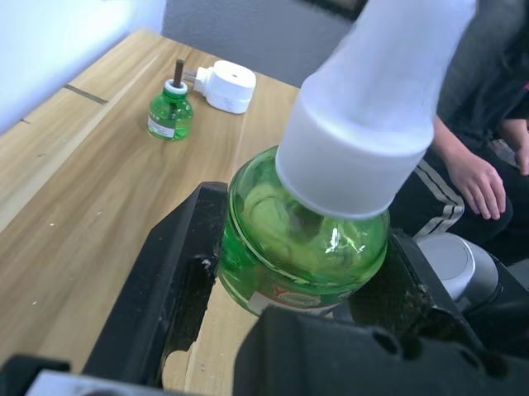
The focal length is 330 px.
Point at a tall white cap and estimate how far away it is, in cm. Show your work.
Position in the image: (372, 124)
Edges: (310, 75), (434, 120)
Apparent span = sqrt((434 - 310)**2 + (120 - 75)**2) = 132 px
Physical span ~ 2.3 cm
Distance = focal length * physical span / apparent span = 330 * 2.3 / 132 = 5.7 cm
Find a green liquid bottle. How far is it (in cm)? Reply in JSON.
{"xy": [301, 248], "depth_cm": 6.4}
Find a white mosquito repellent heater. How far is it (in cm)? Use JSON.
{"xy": [225, 85], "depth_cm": 39.3}
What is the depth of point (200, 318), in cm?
6.5
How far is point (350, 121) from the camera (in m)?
0.053
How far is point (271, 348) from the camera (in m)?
0.039
